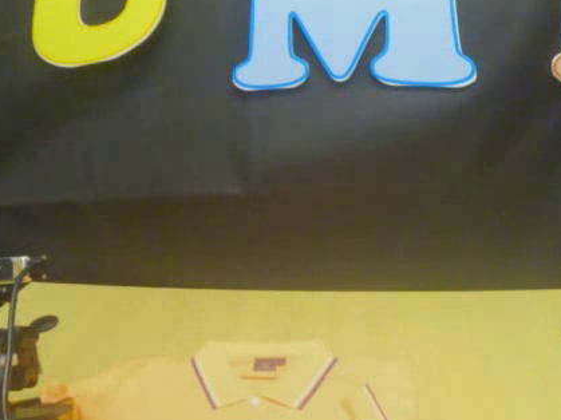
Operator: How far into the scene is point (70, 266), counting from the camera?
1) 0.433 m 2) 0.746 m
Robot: 2)
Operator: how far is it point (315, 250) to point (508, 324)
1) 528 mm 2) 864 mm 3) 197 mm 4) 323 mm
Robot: 4)
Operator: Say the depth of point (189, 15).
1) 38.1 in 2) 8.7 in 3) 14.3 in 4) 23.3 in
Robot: 4)
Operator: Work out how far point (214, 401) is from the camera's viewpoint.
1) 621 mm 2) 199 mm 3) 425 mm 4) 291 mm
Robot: 3)
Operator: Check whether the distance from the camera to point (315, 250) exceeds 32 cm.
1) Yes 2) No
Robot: 1)
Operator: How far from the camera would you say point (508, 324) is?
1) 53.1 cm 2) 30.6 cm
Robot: 1)
